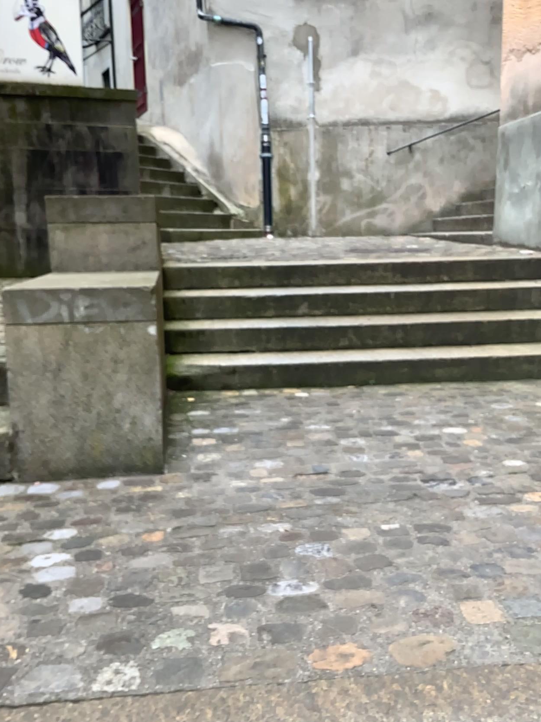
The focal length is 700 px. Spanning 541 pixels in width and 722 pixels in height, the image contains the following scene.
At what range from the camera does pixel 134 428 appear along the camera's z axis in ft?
8.00

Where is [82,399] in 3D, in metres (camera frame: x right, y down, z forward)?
(-0.64, 0.13, 2.39)

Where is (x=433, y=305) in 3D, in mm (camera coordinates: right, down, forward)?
(1023, -347, 4381)

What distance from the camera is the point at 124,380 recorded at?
240cm

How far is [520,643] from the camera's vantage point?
1423 mm

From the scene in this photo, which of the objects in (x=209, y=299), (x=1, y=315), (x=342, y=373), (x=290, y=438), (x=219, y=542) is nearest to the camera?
(x=219, y=542)

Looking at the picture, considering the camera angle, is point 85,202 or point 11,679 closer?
point 11,679

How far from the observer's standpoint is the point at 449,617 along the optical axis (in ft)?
4.98

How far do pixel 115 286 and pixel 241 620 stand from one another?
4.06 feet

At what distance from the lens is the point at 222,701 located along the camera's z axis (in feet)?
4.17

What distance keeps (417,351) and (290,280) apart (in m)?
1.00

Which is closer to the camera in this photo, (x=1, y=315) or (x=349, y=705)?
(x=349, y=705)

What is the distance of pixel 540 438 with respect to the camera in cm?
275

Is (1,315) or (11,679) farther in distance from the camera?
(1,315)

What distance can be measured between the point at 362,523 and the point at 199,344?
2.12 m

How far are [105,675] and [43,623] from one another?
0.83 feet

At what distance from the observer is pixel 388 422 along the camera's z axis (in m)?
3.04

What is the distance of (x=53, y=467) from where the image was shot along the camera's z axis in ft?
7.90

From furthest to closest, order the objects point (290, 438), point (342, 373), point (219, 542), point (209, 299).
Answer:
point (209, 299)
point (342, 373)
point (290, 438)
point (219, 542)

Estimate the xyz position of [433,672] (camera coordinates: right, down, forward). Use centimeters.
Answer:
(31, 60, 133)

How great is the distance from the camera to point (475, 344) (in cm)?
404

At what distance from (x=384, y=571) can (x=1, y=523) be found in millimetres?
1115

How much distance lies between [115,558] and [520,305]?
130 inches
